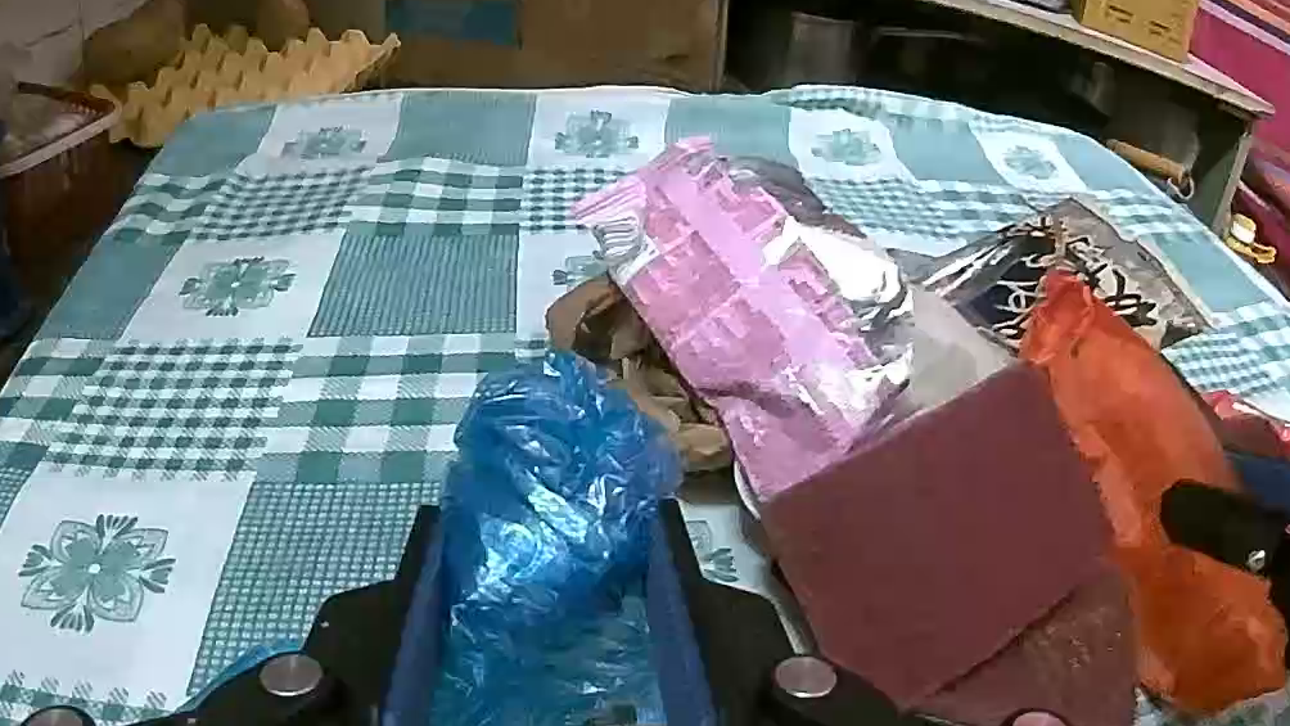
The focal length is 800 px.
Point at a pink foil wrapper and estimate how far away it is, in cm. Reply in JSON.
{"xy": [752, 301], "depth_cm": 21.2}
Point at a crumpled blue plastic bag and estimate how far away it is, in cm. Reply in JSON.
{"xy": [540, 545], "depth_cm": 10.8}
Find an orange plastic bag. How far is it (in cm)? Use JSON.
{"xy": [1150, 468], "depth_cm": 17.8}
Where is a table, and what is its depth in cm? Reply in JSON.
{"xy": [238, 288], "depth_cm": 31.9}
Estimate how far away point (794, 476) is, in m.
0.192
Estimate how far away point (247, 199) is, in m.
0.383
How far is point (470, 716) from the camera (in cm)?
10.8
